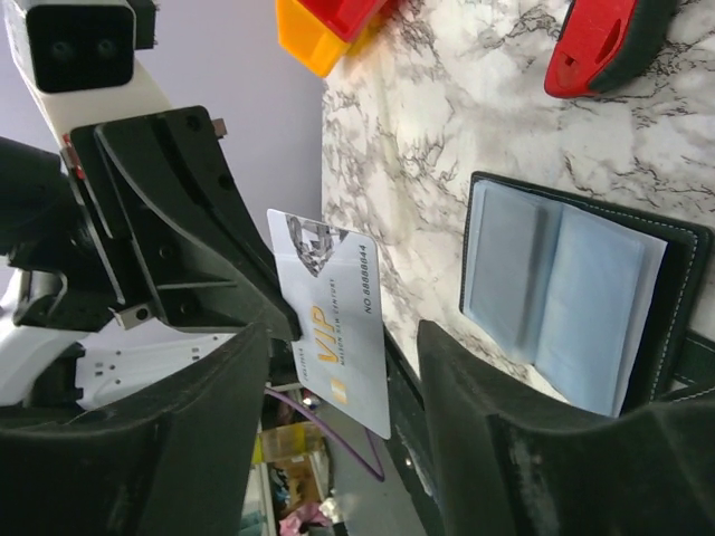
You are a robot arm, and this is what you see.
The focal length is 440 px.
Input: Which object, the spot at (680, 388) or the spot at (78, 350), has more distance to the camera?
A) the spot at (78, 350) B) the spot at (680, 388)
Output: A
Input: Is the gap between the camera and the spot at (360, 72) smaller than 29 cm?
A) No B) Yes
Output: A
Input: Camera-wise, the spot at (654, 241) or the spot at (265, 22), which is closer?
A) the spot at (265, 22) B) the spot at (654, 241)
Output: B
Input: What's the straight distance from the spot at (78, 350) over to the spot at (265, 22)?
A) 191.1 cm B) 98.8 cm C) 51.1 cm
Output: C
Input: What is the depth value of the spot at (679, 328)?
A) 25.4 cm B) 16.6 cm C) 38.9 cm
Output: B
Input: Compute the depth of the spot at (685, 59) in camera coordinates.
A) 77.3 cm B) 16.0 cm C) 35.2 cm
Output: B
